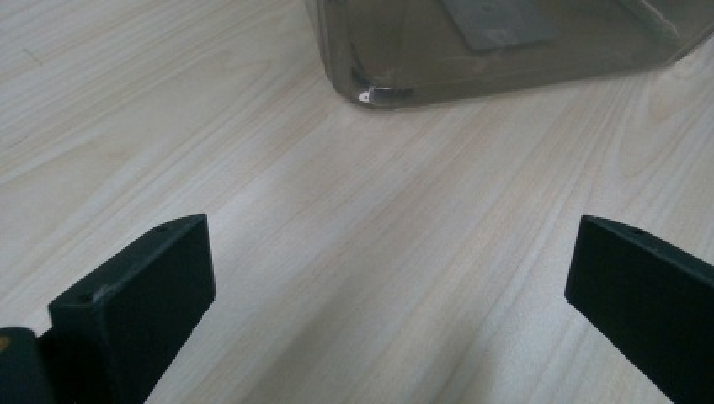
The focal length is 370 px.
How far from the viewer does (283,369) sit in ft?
0.40

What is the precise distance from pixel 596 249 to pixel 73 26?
0.26 meters

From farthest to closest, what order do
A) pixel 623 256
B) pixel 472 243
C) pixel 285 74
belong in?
1. pixel 285 74
2. pixel 472 243
3. pixel 623 256

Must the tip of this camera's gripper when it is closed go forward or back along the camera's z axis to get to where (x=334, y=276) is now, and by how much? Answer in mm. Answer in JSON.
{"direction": "forward", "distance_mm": 22}

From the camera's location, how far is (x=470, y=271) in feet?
0.45

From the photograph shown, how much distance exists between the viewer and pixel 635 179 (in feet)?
0.52

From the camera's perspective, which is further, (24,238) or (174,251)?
(24,238)

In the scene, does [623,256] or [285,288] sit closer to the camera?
[623,256]

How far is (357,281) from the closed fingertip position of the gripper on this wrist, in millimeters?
32

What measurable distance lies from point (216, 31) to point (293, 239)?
0.13 m

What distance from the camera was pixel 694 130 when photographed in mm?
173

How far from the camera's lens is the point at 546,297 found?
0.440ft

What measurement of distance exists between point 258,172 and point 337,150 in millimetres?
35

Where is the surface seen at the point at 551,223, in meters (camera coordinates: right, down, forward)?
(0.079, 0.008, 0.148)

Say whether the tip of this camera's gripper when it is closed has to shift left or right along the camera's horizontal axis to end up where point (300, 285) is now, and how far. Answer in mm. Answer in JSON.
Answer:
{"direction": "left", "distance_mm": 30}

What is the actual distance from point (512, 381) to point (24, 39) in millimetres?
275

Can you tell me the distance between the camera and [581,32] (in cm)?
20.3

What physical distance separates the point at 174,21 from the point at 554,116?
20.6 centimetres

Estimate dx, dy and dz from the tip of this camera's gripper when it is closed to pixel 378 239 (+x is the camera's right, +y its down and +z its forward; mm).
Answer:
(-1, 7, 29)

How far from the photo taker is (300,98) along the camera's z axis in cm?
17.6

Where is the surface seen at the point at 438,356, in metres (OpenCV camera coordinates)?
(0.028, 0.052, 0.124)

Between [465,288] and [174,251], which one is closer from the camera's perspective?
[174,251]

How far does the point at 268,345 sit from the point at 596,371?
0.11 metres

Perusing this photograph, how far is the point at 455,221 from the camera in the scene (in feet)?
0.48

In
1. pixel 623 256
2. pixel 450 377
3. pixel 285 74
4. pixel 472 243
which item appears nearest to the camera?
pixel 623 256

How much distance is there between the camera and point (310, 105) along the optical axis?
0.570 feet

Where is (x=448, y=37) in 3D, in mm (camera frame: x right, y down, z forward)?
(50, -89, 198)
